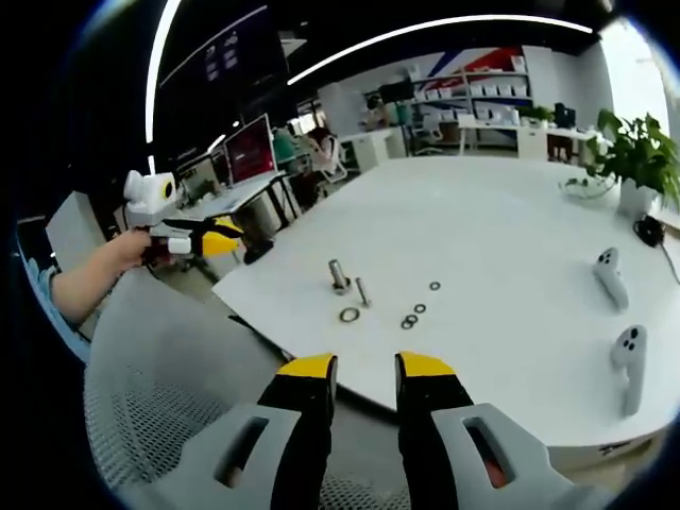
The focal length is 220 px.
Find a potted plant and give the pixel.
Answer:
(638, 158)

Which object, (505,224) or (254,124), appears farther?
(254,124)

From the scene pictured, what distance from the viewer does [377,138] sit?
3322mm

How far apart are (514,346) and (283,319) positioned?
39.6 cm

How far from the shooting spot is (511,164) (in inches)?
31.43

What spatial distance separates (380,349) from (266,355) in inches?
7.78

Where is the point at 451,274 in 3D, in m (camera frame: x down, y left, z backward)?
(0.034, -0.171, -0.382)

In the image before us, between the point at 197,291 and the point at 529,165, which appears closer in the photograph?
the point at 529,165

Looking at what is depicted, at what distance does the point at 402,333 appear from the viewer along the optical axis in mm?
315

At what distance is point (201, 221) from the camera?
11.03 inches

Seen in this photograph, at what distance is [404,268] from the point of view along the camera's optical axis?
43.5 cm

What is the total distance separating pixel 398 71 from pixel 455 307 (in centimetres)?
594.5

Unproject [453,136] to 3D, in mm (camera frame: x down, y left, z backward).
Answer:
(-2518, -2047, -3970)

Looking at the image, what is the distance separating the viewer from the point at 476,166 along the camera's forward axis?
0.85 m

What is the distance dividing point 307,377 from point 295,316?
0.34m

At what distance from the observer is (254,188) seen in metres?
0.72

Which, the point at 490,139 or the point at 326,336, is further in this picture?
the point at 490,139

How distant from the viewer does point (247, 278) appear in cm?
57.2
